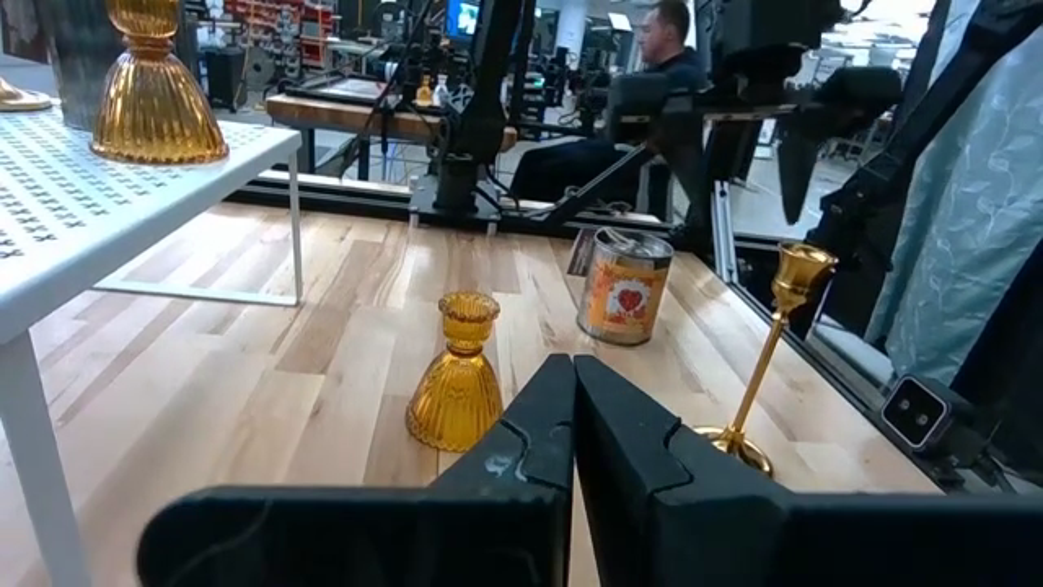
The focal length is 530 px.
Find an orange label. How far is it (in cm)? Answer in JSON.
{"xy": [628, 287], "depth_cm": 48.7}
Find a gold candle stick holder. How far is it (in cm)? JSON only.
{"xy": [805, 261], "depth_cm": 30.0}
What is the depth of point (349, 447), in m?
0.34
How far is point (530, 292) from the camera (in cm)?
59.2
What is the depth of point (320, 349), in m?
0.43
